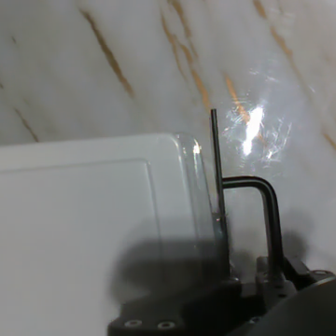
(1) Please verify whether the lens is less than 40 centimetres from the spot at (x=113, y=164).
Solution: yes
(2) Give me the depth of the marble tabletop at (x=257, y=126).
Solution: around 37.0 centimetres
(3) What's the distance from my viewpoint to the spot at (x=232, y=108)?
Solution: around 37.3 centimetres
